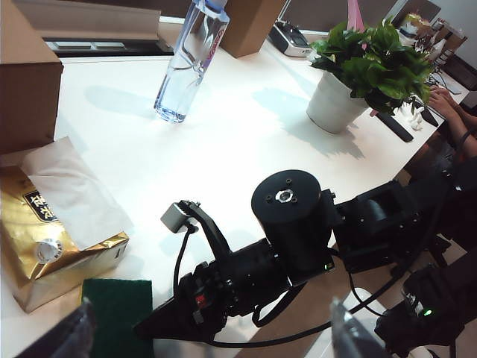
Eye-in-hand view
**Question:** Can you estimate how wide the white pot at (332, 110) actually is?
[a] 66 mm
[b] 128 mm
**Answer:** b

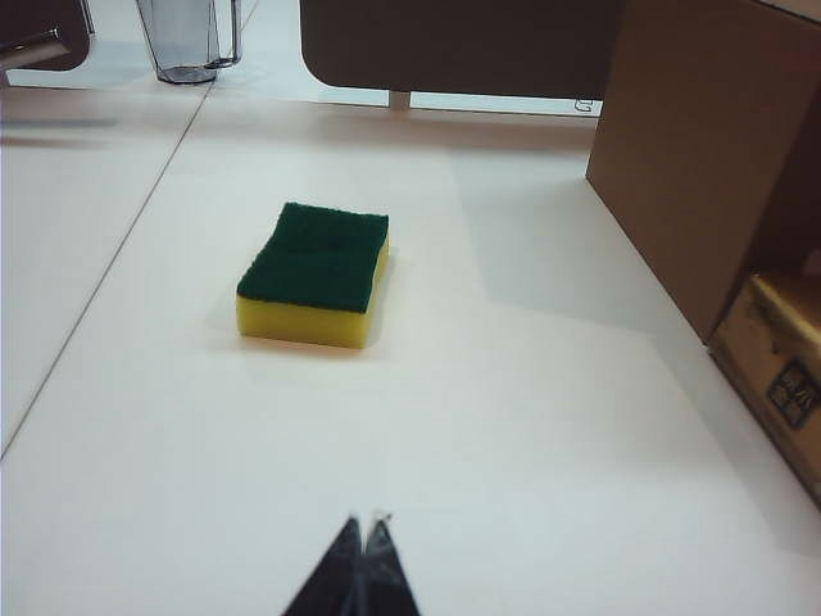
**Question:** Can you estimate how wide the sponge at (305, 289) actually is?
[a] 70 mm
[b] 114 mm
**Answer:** a

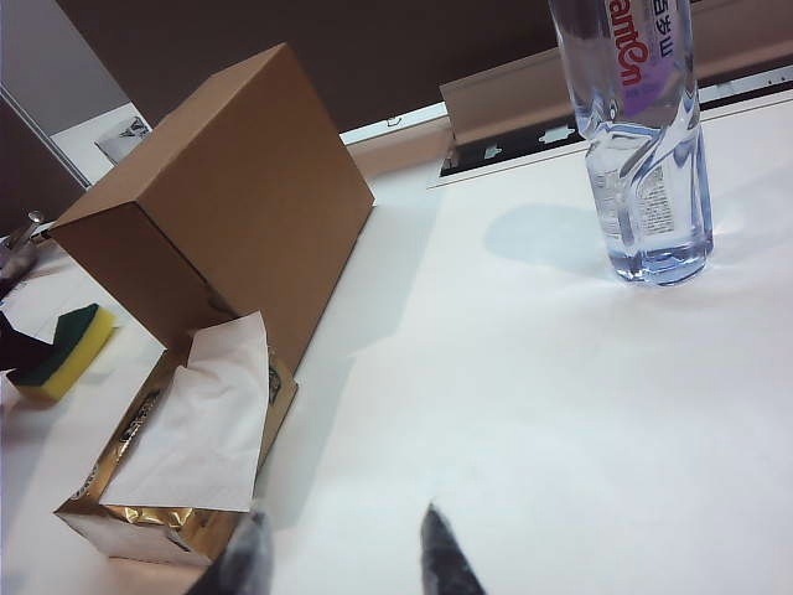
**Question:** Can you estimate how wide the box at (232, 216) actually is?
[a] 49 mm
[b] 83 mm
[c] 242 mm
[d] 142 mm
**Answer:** c

